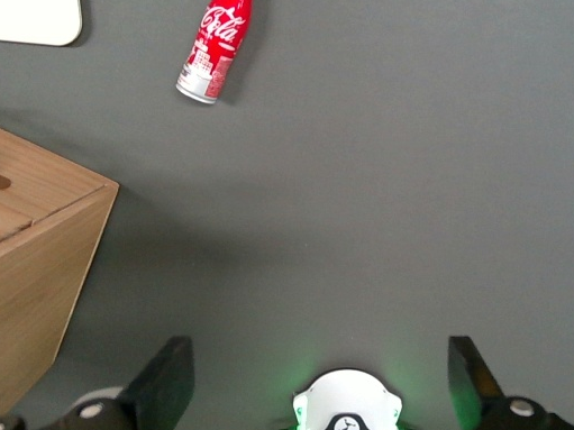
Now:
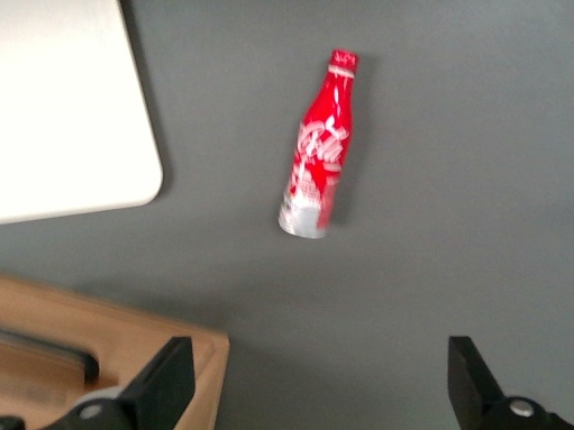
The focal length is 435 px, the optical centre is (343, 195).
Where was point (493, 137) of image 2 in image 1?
[362, 56]
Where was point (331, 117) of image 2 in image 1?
[233, 4]
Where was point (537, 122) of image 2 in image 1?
[397, 52]
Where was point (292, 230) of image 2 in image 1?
[186, 92]
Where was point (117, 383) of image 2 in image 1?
[10, 184]
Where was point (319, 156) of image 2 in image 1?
[216, 33]
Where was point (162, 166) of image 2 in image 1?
[82, 18]
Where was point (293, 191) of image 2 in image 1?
[192, 59]
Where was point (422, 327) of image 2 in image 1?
[282, 202]
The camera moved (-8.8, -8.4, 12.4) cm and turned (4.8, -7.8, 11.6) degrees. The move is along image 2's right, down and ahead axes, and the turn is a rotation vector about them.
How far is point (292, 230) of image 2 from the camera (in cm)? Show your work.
In image 1: (186, 92)
Lens distortion: small
Without the rotation = (186, 92) rotated by (-4.8, 7.8, -11.6) degrees = (239, 159)
Parallax in y = 159 - 230 = -71 px
Pixels from centre = 159 - 195 = -36 px
Depth = (focal length × move down - pixels from centre × move ahead) / parallax = (435 × (-8.4) - (-36) × 12.4) / (-71) = (-3654 - (-446.4)) / (-71) = -3207.6 / (-71) = 45.2 cm
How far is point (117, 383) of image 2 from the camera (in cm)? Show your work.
In image 1: (10, 184)
Lens distortion: small
Without the rotation = (10, 184) rotated by (-4.8, 7.8, -11.6) degrees = (101, 276)
Parallax in y = 276 - 383 = -107 px
Pixels from centre = 276 - 195 = 81 px
Depth = (focal length × move down - pixels from centre × move ahead) / parallax = (435 × (-8.4) - 81 × 12.4) / (-107) = (-3654 - 1004.4) / (-107) = -4658.4 / (-107) = 43.5 cm
